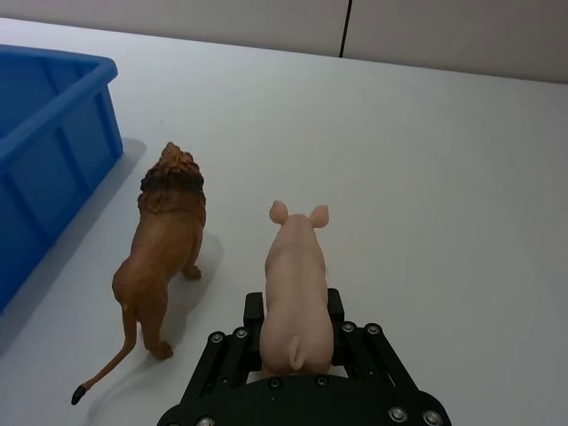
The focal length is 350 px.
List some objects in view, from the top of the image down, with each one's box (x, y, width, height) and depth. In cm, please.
blue plastic bin: [0, 45, 122, 267]; 20.3 cm
brown toy lion: [72, 142, 134, 263]; 16.2 cm

